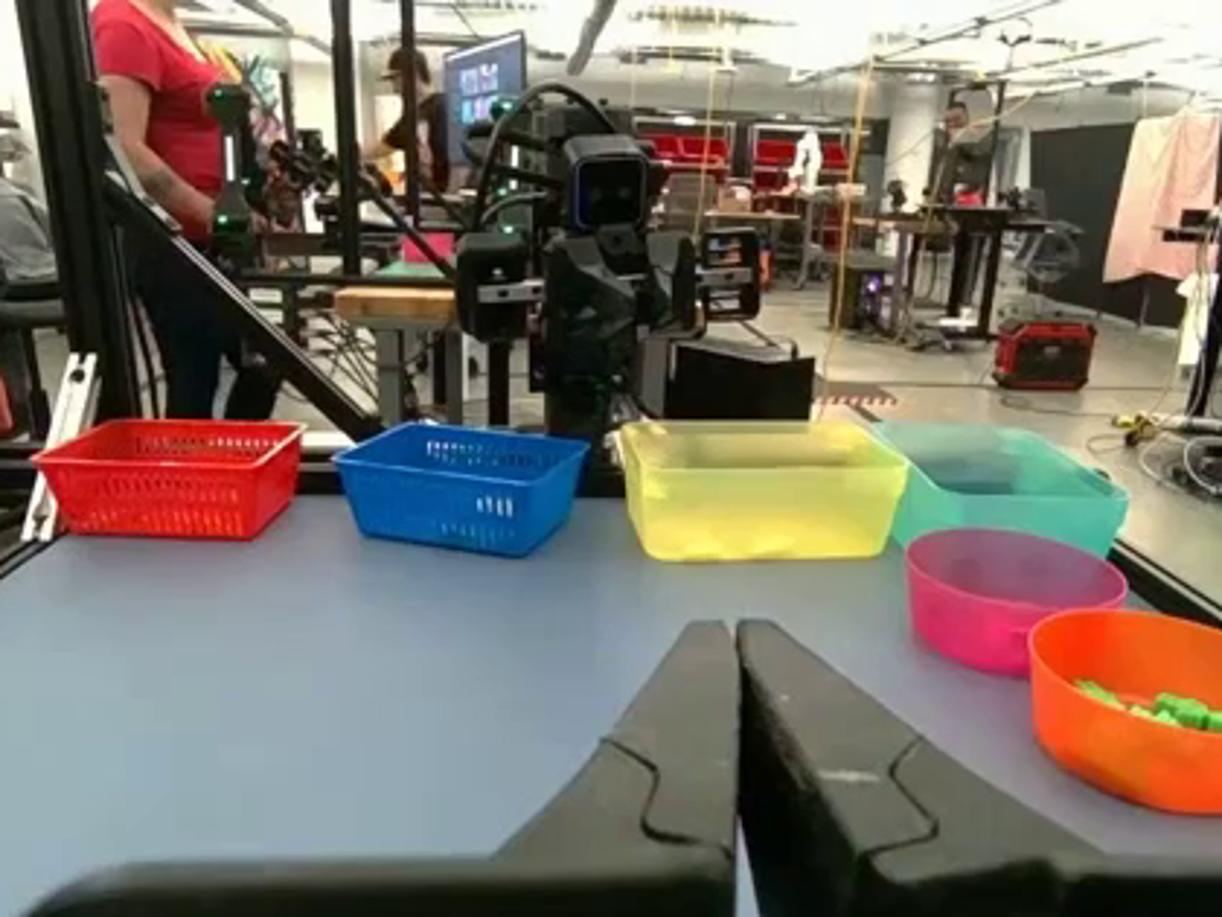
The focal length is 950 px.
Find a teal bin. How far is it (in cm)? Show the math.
Pixel: (1028, 505)
Edge pixels: (909, 484), (1124, 494)
Span in pixels = √((1124 − 909)² + (494 − 484)²) = 215 px
True span ≈ 13.4 cm
Depth = focal length × true span / span in pixels = 950 × 13.4 / 215 = 59.2 cm
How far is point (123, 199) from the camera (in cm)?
67.1
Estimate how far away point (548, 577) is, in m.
0.603
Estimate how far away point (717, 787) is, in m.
0.068
